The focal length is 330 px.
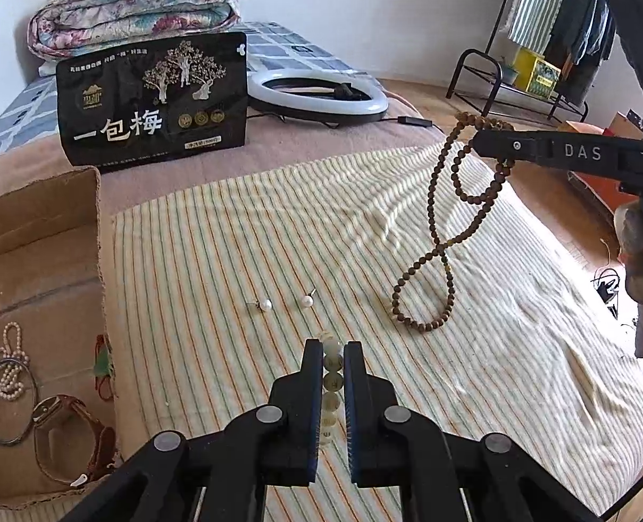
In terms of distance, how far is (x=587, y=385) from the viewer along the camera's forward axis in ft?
0.763

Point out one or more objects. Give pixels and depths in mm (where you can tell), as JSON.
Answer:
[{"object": "pearl string", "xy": [9, 385]}, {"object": "pale bead bracelet", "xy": [330, 384]}, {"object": "striped cloth", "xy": [223, 262], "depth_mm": 270}]

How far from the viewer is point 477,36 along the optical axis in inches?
65.50

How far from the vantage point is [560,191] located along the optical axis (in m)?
1.259

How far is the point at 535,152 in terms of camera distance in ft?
0.446

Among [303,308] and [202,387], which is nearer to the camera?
[202,387]

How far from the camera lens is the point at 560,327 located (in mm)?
277

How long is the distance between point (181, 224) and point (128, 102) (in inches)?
6.85

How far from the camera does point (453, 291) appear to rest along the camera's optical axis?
0.936 feet

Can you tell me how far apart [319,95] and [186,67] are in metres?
0.286

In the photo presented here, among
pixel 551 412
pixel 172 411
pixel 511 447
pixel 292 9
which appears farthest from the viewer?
pixel 292 9

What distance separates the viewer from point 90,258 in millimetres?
240

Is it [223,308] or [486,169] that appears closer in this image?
[223,308]

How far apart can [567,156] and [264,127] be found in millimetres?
409

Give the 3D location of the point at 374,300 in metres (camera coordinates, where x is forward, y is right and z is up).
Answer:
(0.268, 0.044, -0.032)

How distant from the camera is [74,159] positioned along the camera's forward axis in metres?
0.299

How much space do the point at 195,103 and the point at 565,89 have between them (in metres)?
2.588

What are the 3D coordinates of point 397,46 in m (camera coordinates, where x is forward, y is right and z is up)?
(1.626, 0.446, 1.292)
